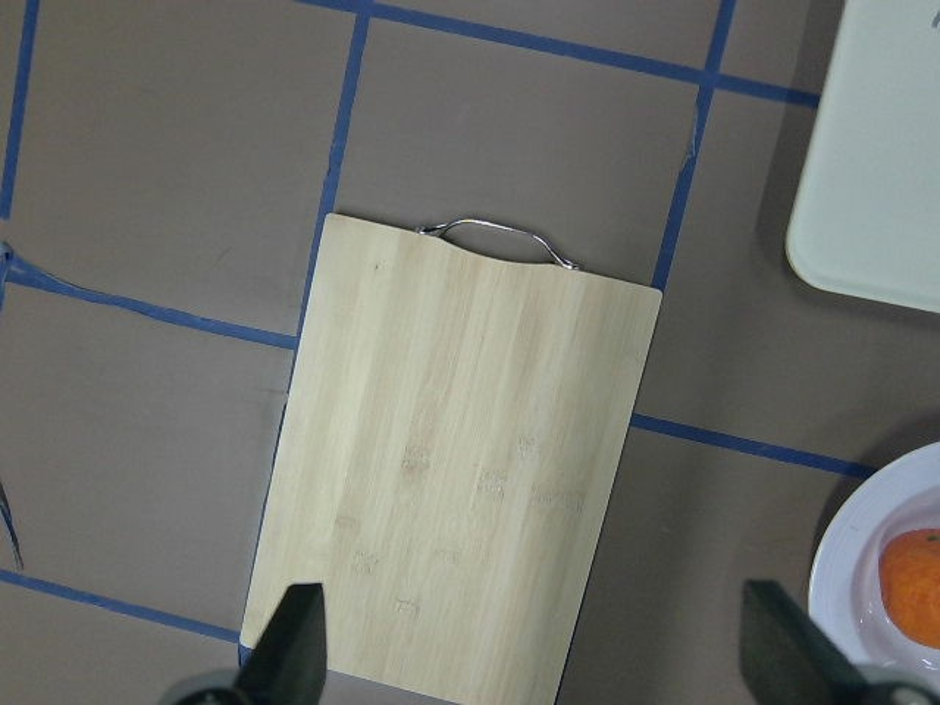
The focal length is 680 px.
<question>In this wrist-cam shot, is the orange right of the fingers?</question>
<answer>Yes.</answer>
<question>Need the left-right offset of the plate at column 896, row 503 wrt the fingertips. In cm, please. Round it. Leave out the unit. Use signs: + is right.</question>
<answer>+27</answer>
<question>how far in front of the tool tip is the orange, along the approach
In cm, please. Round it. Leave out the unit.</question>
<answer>28</answer>
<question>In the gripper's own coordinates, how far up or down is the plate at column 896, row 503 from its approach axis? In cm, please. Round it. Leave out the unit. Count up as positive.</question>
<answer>-7</answer>
